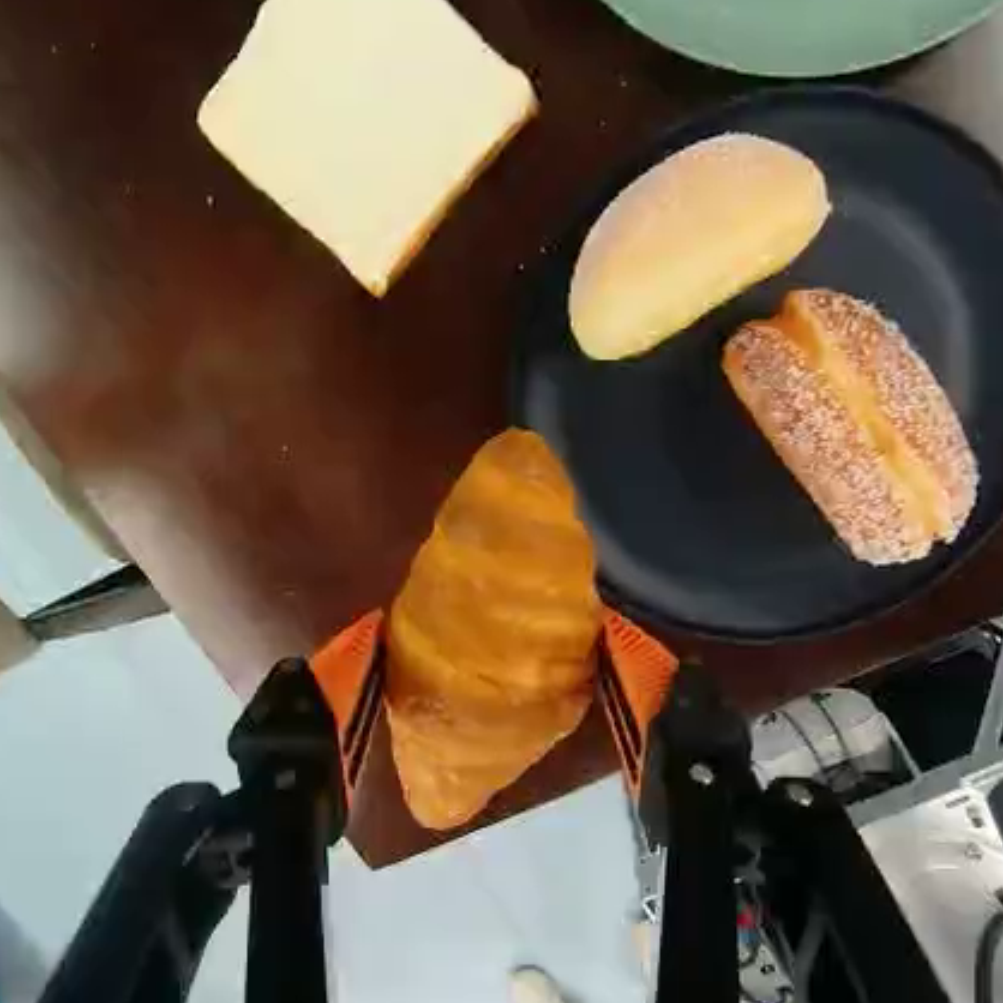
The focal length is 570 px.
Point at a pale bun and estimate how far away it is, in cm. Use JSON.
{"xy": [697, 231], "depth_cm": 22.1}
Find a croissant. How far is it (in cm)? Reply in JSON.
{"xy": [490, 593], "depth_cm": 15.8}
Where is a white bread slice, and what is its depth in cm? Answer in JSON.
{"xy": [368, 109], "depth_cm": 25.2}
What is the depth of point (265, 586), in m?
0.347
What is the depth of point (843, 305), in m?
0.237
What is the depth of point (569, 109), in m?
0.263
